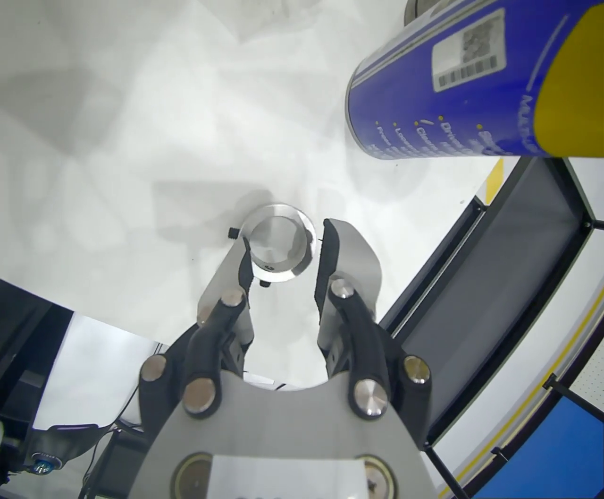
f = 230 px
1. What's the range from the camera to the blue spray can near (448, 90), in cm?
7.1 cm
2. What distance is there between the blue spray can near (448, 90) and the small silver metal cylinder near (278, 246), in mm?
117 mm
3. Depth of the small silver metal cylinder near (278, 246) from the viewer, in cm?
15.3 cm
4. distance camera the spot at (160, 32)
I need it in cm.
10.6 cm
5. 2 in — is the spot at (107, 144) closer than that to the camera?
No
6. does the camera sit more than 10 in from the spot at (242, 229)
No
